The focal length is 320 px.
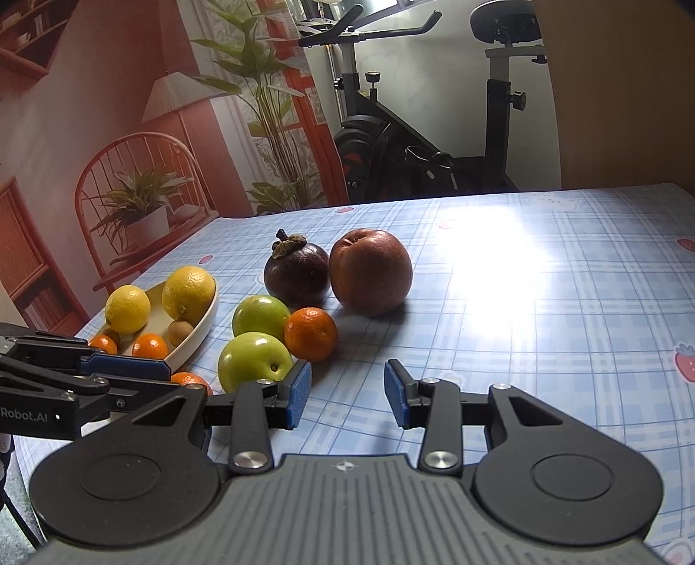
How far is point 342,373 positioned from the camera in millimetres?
205

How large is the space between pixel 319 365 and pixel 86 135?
37.75 inches

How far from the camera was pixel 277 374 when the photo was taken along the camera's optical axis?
0.181m

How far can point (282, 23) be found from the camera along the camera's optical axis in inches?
33.83

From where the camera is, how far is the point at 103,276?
784 millimetres

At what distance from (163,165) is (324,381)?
91.0cm

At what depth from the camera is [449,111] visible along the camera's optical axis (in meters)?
1.114

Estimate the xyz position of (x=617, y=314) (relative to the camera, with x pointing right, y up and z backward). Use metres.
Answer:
(0.185, -0.019, -0.160)

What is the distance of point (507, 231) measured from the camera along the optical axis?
287 mm

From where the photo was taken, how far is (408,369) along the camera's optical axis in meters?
0.191

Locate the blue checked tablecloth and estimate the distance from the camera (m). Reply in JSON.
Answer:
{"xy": [543, 304], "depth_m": 0.194}

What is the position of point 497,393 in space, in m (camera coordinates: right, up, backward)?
(0.044, -0.030, -0.081)

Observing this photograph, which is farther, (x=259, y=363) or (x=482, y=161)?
(x=482, y=161)

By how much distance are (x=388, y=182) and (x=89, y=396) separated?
119.9cm

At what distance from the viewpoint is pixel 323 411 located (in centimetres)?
18.3

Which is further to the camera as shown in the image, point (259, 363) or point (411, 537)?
point (259, 363)

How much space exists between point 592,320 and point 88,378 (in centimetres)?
28.8

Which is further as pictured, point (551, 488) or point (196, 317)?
point (196, 317)
